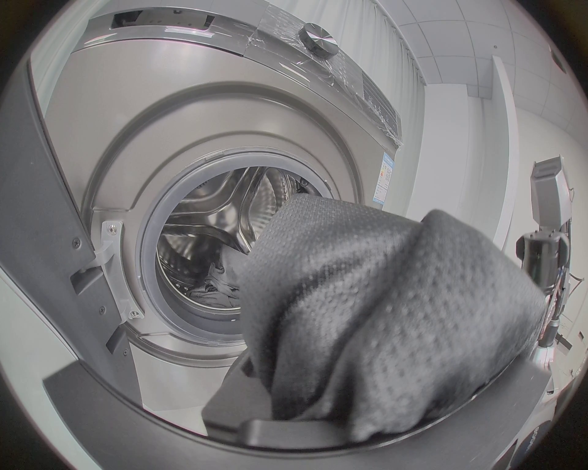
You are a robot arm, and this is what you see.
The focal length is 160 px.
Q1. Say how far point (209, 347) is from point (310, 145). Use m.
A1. 0.361m

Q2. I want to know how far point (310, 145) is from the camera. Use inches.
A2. 7.9in

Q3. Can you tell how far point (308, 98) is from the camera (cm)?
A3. 16.3cm

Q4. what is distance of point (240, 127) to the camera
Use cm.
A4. 14.7cm

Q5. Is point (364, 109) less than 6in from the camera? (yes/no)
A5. no

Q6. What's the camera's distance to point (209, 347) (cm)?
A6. 22.2cm

